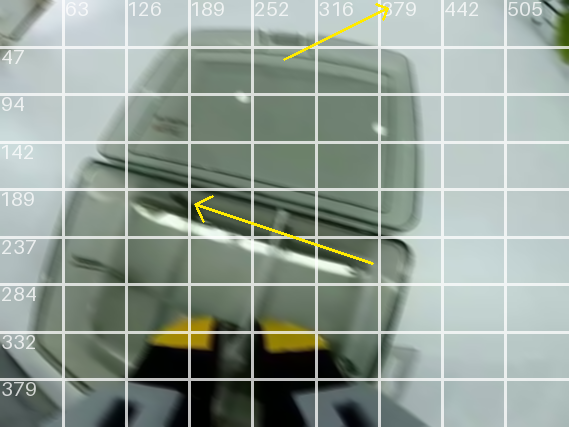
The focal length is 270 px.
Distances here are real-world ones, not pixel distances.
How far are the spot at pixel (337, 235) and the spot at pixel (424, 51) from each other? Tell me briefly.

Around 18.8 cm, point to point.

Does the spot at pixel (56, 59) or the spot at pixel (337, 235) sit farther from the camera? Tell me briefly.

The spot at pixel (56, 59), by depth.

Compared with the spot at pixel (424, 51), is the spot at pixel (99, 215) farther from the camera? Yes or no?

No.

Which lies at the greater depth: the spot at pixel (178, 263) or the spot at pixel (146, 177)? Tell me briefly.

Looks like the spot at pixel (178, 263).

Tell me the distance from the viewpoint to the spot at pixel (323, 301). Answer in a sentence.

That's 13.4 cm.

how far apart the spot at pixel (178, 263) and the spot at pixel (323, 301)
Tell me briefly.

Roughly 8.3 cm.

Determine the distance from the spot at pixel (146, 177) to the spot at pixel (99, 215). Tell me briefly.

approx 4.3 cm

